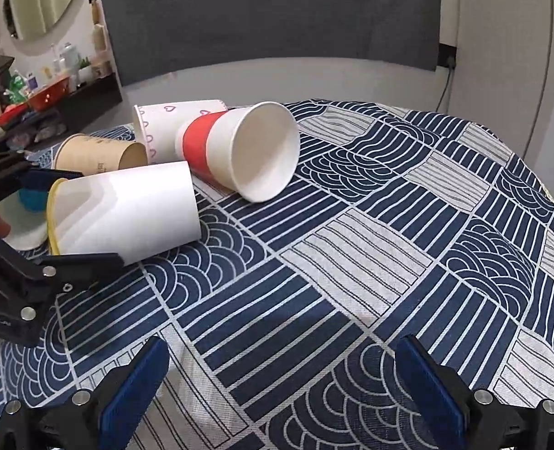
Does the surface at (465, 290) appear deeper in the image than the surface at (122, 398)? yes
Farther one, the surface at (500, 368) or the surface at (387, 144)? the surface at (387, 144)
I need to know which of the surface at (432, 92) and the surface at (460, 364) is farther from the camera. the surface at (432, 92)
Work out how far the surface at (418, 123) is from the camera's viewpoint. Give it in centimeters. 31.4cm
